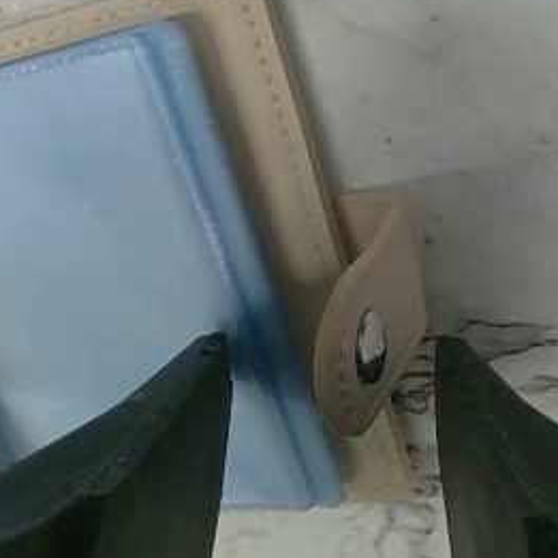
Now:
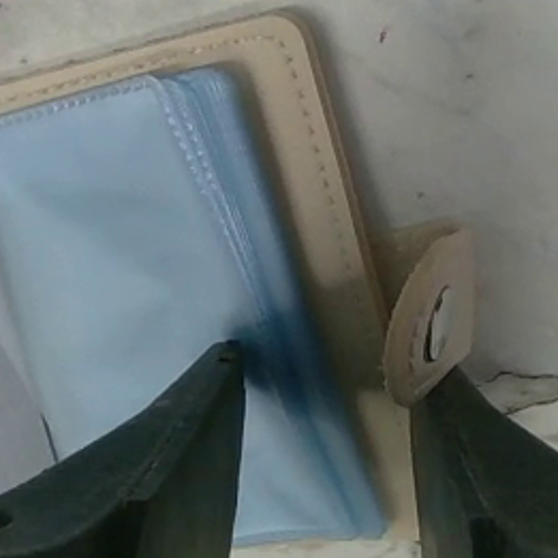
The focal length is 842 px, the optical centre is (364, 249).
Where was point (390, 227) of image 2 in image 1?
[354, 180]
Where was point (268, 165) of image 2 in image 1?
[238, 111]
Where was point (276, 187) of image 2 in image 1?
[247, 132]
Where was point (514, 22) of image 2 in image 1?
out of view
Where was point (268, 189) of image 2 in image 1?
[238, 133]
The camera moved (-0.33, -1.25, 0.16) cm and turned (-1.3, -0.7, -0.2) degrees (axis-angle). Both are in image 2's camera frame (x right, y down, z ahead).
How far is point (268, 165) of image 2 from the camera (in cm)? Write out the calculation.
In image 1: (238, 111)
Lens distortion: small
Corrected for the turn = (238, 111) rotated by (1.3, 0.7, 0.2) degrees = (249, 91)
Disparity in y = 91 − 165 = -74 px
Pixels from centre = 91 − 249 = -158 px
Depth = (focal length × move down − pixels from centre × move ahead) ÷ disparity = (842 × (-1.25) − (-158) × 0.16) ÷ (-74) = (-1052.5 − (-25.28)) ÷ (-74) = -1027.22 ÷ (-74) = 13.9 cm
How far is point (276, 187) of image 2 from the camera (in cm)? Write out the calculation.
In image 1: (247, 132)
Lens distortion: small
Corrected for the turn = (247, 132) rotated by (1.3, 0.7, 0.2) degrees = (258, 112)
Disparity in y = 112 − 187 = -75 px
Pixels from centre = 112 − 249 = -137 px
Depth = (focal length × move down − pixels from centre × move ahead) ÷ disparity = (842 × (-1.25) − (-137) × 0.16) ÷ (-75) = (-1052.5 − (-21.92)) ÷ (-75) = -1030.58 ÷ (-75) = 13.7 cm
